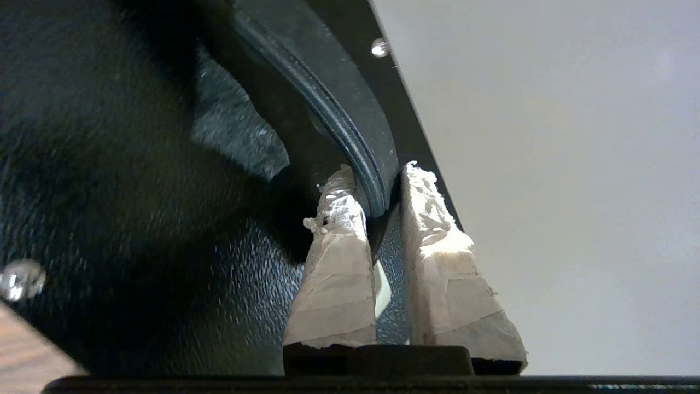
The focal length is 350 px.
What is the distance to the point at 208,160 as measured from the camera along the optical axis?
4.90 inches

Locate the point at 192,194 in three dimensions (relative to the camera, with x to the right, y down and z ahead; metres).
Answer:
(-0.055, -0.002, 0.122)

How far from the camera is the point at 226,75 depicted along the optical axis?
0.124 meters

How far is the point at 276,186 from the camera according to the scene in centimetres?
14.3

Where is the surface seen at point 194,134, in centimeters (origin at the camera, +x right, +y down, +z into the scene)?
(-5.3, -2.3, 12.0)

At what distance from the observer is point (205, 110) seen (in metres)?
0.122

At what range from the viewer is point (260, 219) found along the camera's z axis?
141 millimetres

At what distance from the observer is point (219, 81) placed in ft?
0.404

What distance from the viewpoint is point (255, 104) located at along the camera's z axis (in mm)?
132

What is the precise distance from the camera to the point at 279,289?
0.482ft

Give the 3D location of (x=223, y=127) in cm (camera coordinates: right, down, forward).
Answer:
(-4.6, -2.6, 12.6)

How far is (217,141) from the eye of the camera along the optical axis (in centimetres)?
12.6
